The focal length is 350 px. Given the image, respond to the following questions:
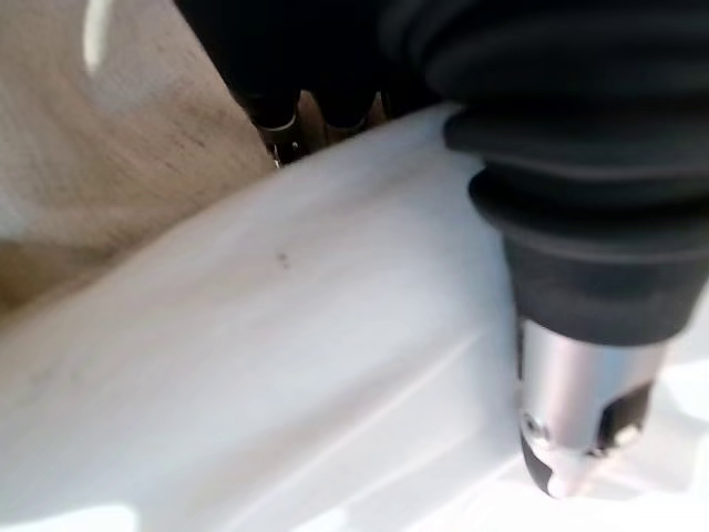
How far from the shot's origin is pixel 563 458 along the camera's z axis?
7.9 cm

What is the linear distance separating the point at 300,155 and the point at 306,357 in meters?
0.086

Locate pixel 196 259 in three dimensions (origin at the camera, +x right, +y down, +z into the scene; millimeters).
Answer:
(-45, -7, 94)

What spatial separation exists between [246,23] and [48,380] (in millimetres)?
95

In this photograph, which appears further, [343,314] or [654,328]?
[343,314]

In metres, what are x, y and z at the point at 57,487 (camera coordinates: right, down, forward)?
(-0.070, 0.046, 0.079)

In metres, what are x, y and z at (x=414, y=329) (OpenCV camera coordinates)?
(0.013, 0.011, 0.087)

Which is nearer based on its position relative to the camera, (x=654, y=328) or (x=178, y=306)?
(x=654, y=328)

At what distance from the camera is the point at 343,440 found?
9.0cm

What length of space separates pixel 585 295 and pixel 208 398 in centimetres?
8.3

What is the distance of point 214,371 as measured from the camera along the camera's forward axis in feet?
0.278

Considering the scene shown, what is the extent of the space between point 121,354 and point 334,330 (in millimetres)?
53

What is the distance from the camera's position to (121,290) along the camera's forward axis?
94mm

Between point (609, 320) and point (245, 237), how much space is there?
0.276ft

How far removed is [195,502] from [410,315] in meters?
0.070

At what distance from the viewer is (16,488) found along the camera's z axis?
7.9 cm

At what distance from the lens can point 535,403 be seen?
0.254ft

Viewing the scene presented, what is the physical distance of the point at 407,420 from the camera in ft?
0.303

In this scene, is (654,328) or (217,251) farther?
(217,251)

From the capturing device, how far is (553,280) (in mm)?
62

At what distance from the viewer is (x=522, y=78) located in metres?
0.048
